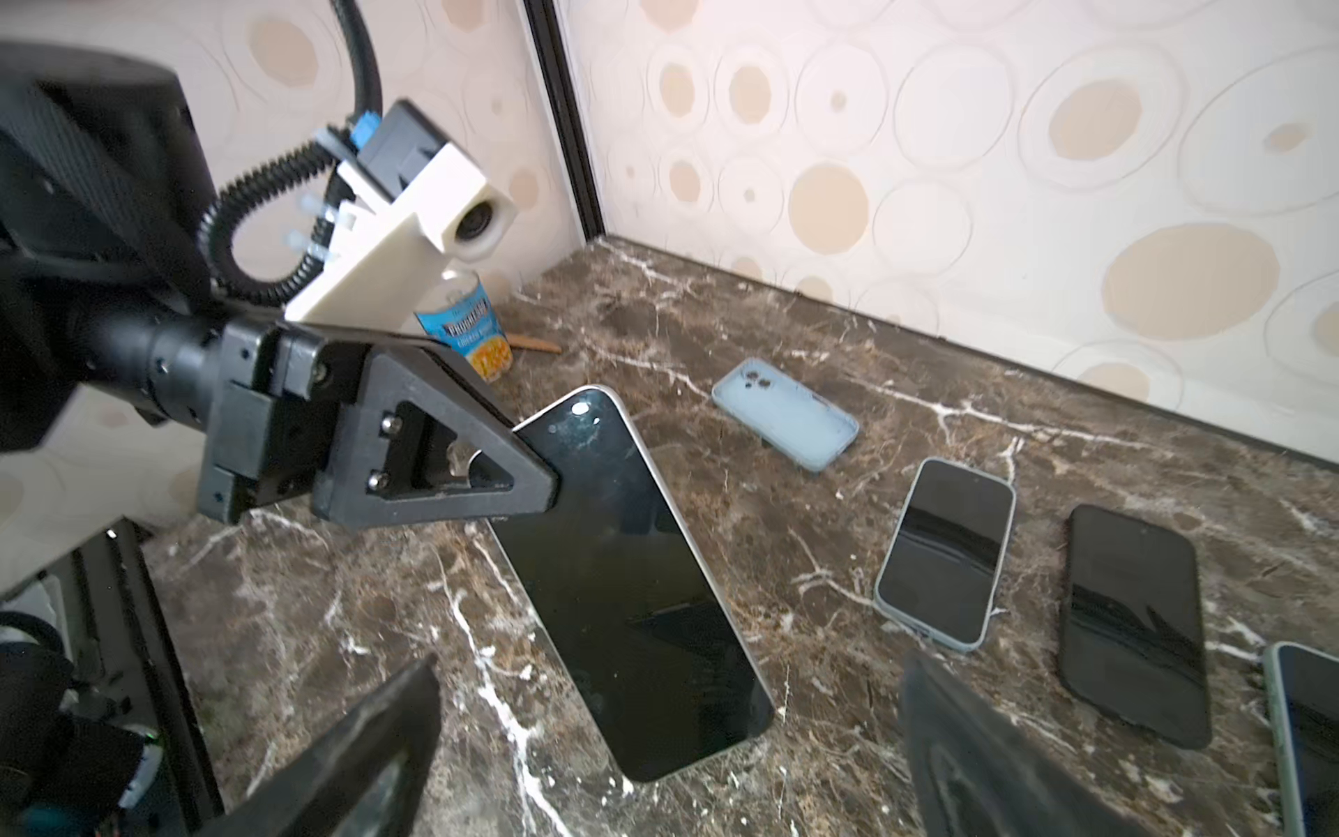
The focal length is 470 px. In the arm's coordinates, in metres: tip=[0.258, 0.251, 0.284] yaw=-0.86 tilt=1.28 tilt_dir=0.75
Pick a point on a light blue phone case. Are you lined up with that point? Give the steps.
Light blue phone case: pixel (787, 424)
Where the gripper would land if lowered vertically: below the image
Gap right in the image ≈ 0.094 m
Gap up in the image ≈ 0.310 m
Image right, in the arm's axes = (cos(yaw), sin(yaw)) = (cos(-0.86), sin(-0.86)) = (0.652, -0.758)
Image up, in the arm's axes = (-sin(yaw), cos(yaw)) = (0.758, 0.652)
Move = gap right × image right + gap up × image up = 0.094 × (0.652, -0.758) + 0.310 × (0.758, 0.652) = (0.296, 0.131) m
Goal = tip + move = (0.258, 0.251) + (0.296, 0.131) = (0.554, 0.382) m
Distance to move = √(0.296² + 0.131²) = 0.324 m
Lined up (within 0.02 m)? 0.324 ≥ 0.02, so no
